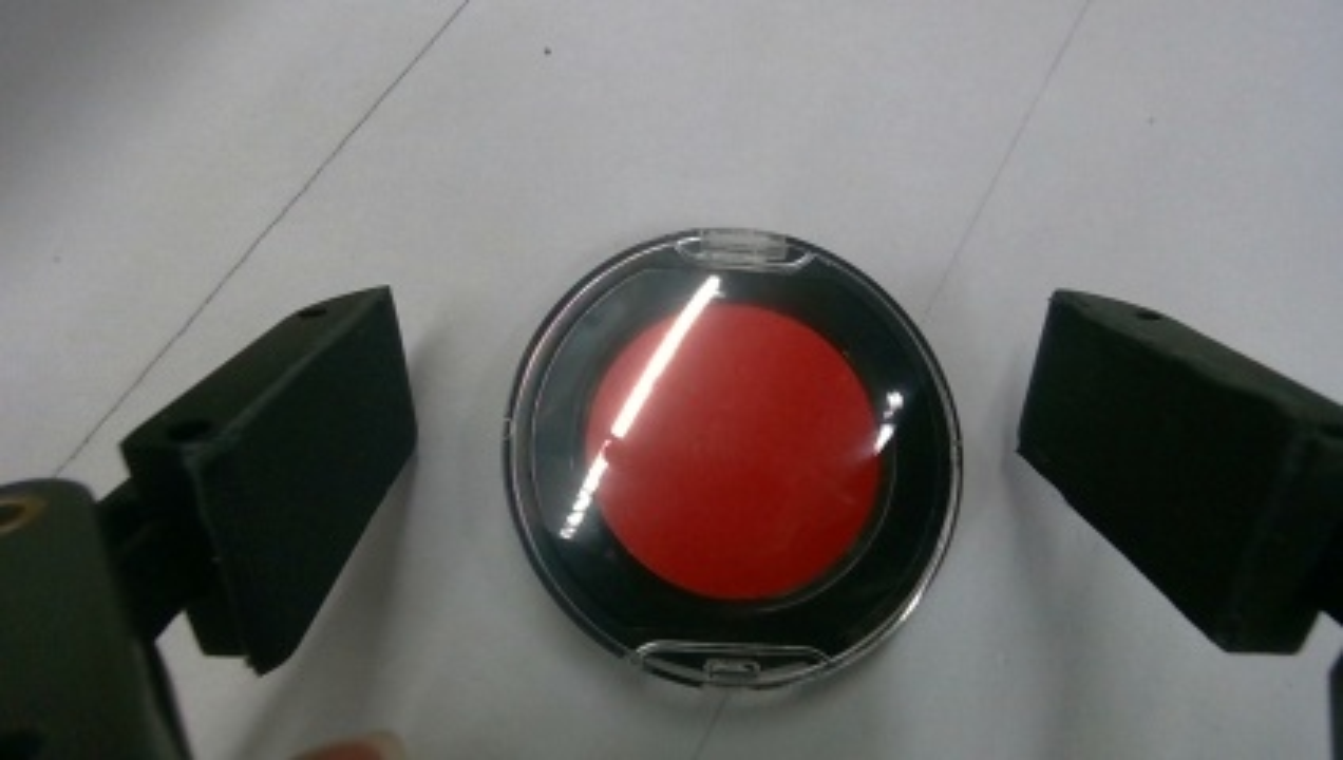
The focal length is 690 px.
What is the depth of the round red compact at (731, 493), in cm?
9.4
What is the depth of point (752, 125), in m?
0.117
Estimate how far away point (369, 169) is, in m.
0.108
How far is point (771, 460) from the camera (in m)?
0.094
